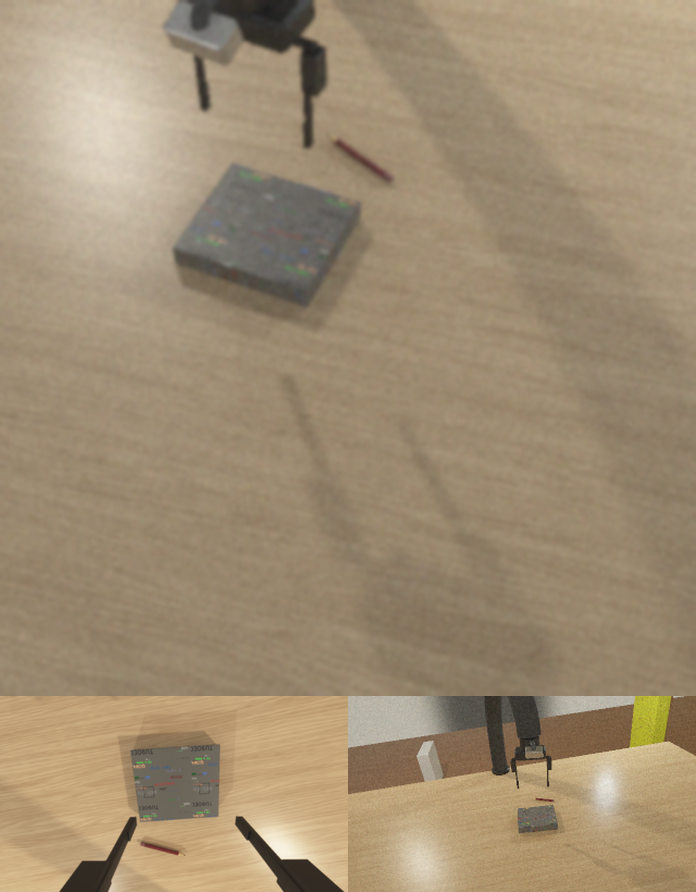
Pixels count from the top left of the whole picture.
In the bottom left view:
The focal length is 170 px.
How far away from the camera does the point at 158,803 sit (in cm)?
27.7

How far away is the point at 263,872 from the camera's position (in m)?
0.357

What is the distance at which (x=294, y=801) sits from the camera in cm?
30.8

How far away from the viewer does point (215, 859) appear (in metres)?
0.343

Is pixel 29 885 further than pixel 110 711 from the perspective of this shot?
Yes

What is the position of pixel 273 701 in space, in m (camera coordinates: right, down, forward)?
(0.153, -0.141, 0.256)

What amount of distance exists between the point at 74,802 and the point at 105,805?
0.055 m

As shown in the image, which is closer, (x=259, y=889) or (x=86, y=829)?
(x=86, y=829)

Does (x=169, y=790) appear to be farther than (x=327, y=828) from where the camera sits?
No

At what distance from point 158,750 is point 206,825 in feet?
0.543

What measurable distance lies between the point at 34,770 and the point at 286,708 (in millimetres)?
415

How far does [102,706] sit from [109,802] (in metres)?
0.153

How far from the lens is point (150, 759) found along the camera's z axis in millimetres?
254

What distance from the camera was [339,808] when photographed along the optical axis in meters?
0.316

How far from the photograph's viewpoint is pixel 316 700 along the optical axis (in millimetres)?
257

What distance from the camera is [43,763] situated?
27.4 cm

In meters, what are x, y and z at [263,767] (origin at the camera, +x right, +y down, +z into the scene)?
(0.154, -0.046, 0.287)
